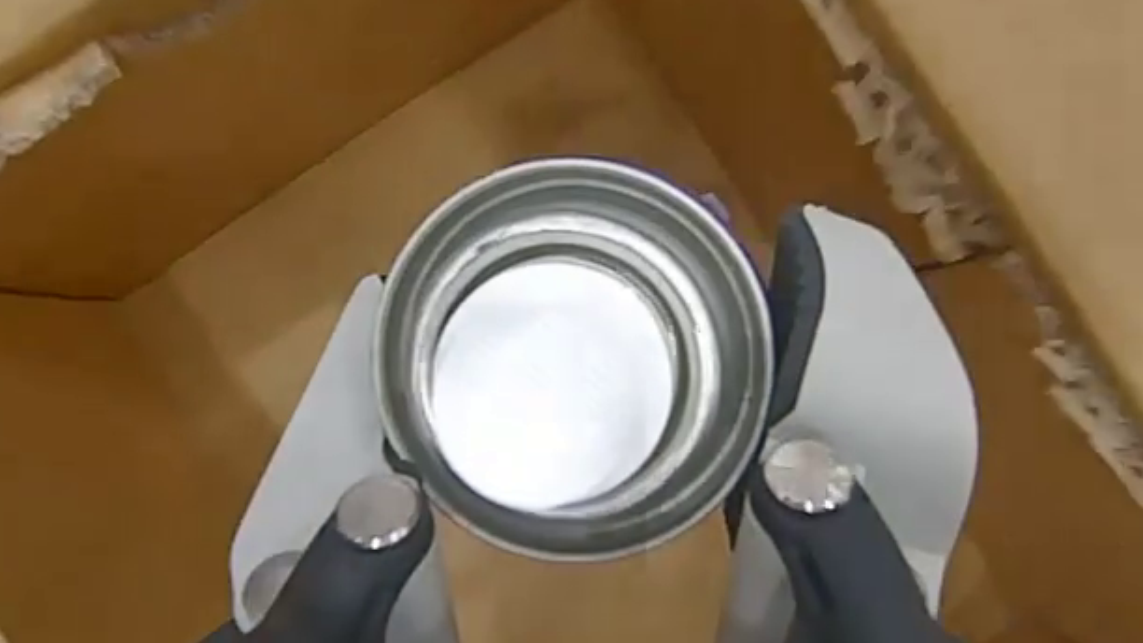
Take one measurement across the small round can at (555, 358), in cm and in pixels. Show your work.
True size ≈ 4.3 cm
Edges: (376, 358), (772, 358)
Size in the image = 772 − 376 = 396 px
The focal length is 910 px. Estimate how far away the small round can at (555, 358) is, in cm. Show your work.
Distance from the camera = focal length × true size / size in the image = 910 × 4.3 / 396 = 9.9 cm
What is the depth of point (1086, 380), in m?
0.188
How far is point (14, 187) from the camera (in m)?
0.221
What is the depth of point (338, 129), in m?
0.323
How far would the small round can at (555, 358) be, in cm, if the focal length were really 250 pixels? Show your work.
Distance from the camera = focal length × true size / size in the image = 250 × 4.3 / 396 = 2.7 cm
